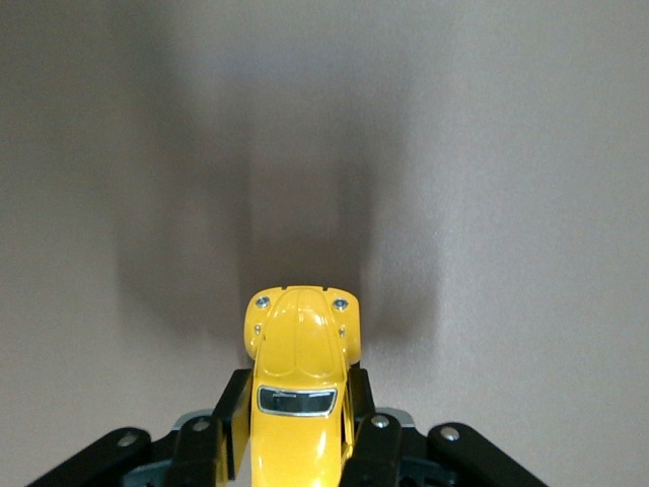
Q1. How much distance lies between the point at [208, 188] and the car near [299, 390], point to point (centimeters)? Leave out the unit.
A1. 9.0

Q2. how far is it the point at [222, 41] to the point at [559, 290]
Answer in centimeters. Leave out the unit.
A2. 17.3

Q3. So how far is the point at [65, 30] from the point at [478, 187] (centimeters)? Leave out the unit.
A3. 18.1

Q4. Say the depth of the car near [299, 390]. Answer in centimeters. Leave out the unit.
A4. 13.1

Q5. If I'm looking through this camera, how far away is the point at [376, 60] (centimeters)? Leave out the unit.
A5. 15.6

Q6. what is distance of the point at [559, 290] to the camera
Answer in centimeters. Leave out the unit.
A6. 16.3

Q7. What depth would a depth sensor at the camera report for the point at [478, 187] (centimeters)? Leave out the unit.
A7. 16.0

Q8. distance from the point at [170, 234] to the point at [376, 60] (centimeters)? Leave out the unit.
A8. 11.2

